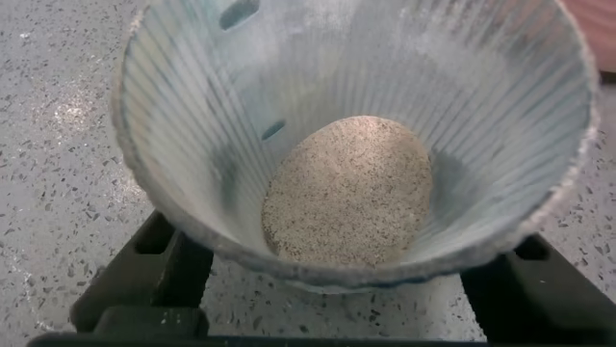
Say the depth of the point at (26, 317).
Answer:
Roughly 5.5 inches.
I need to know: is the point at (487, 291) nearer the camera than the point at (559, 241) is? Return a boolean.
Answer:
True
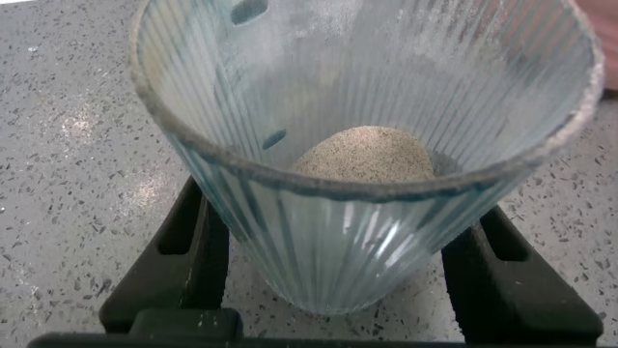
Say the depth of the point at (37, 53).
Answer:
Roughly 9.0 inches.
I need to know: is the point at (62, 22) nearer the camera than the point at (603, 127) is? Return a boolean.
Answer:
False
